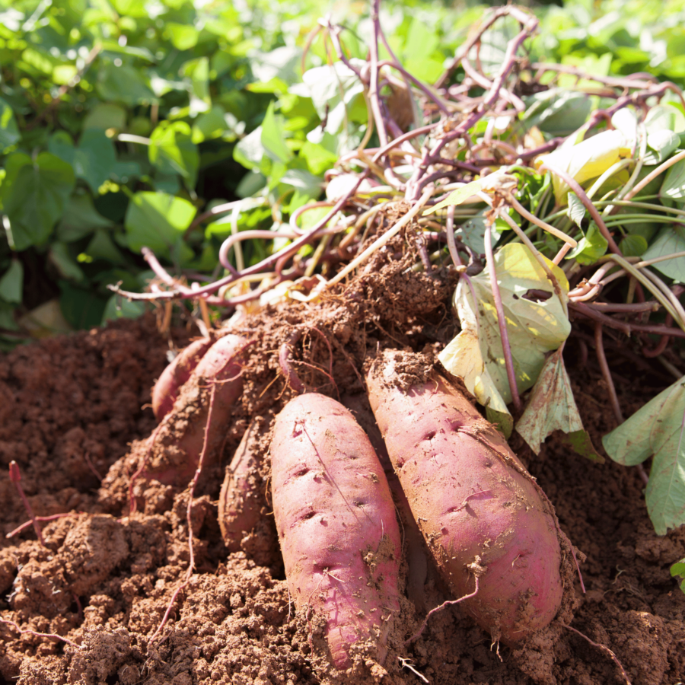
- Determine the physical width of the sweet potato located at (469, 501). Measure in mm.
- Roughly 71 millimeters
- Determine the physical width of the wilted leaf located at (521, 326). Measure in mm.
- Roughly 71 millimeters
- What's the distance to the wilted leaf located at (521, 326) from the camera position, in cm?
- Roughly 49.3 centimeters
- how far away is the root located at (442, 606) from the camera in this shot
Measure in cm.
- Roughly 44.0 centimeters
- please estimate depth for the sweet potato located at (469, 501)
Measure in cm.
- Roughly 44.9 centimeters
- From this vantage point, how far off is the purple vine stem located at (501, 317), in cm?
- Roughly 47.9 centimeters
